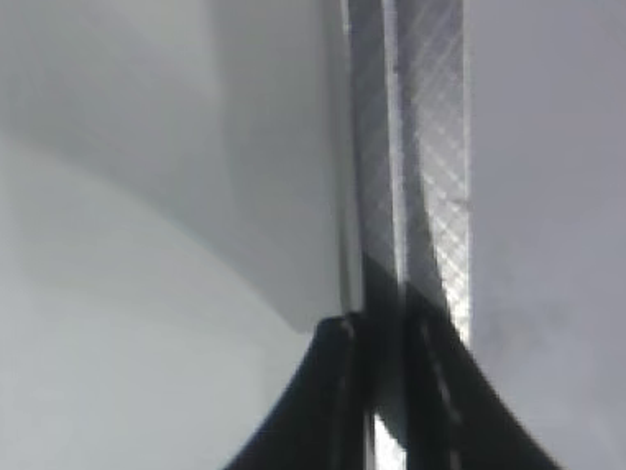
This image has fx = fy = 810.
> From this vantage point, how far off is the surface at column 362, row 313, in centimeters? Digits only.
13.3
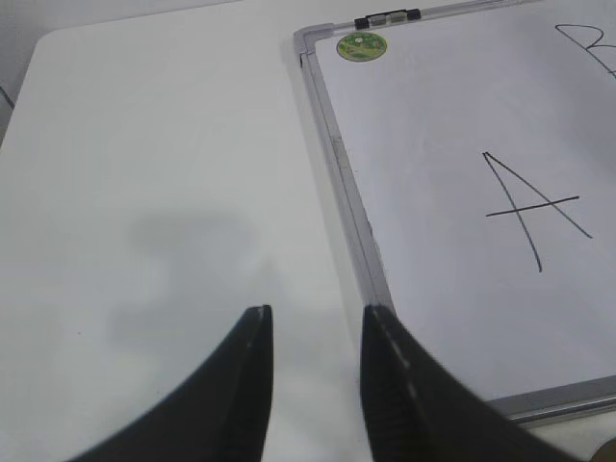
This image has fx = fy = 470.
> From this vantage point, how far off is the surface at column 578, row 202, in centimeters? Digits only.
40.1
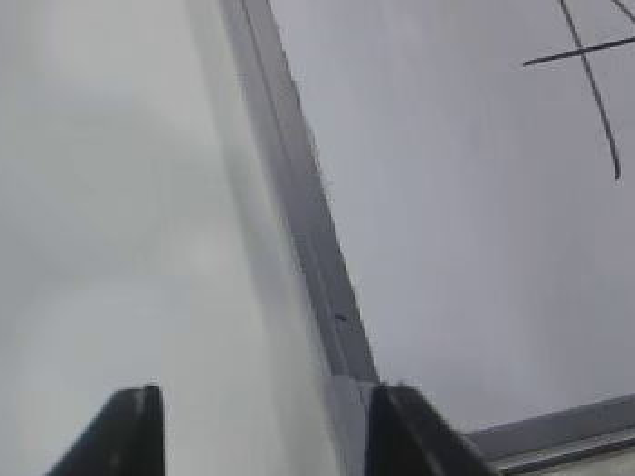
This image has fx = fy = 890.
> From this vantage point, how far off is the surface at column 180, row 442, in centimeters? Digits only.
33.5
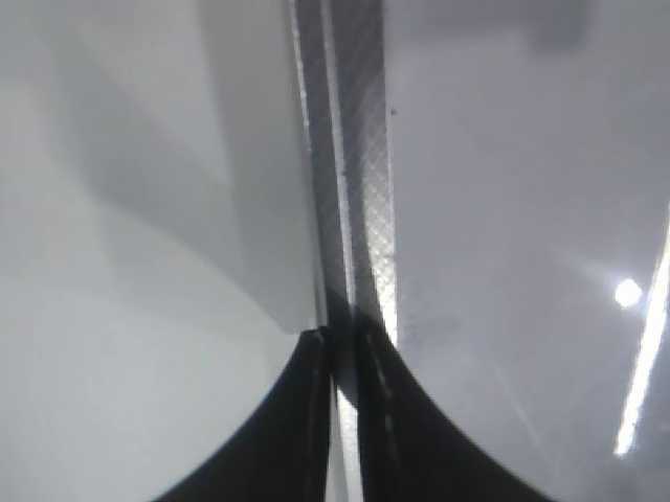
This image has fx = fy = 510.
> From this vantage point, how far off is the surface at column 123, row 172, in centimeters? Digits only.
12.8
